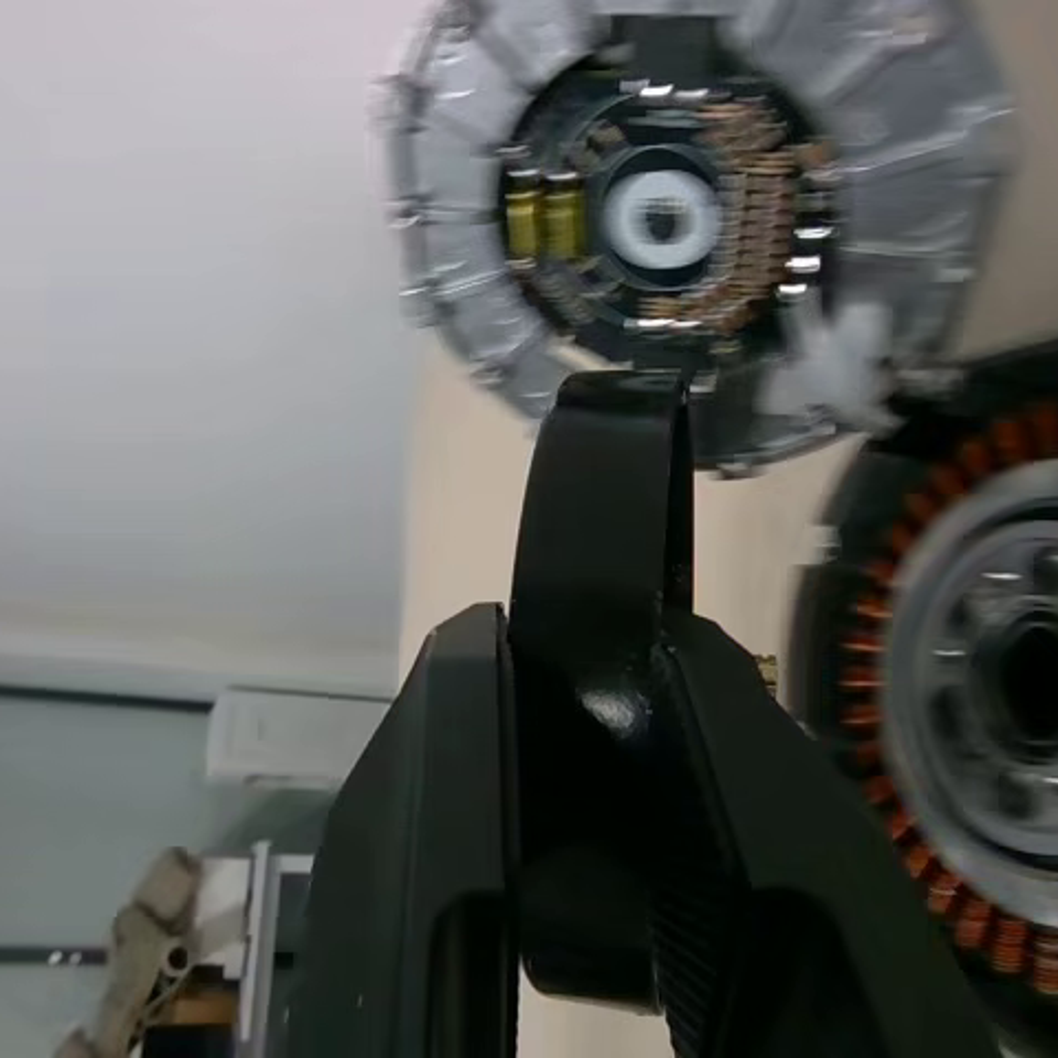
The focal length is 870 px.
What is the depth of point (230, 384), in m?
0.858
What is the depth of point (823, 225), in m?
0.121
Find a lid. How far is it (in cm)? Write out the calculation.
Position in the image: (691, 210)
Edge pixels: (400, 235), (981, 235)
Apparent size = 981 − 400 = 581 px
True size ≈ 8.4 cm
Depth = focal length × true size ÷ apparent size = 870 × 8.4 ÷ 581 = 12.6 cm
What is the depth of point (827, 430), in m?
0.137
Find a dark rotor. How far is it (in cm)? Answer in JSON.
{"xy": [1041, 684], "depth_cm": 11.5}
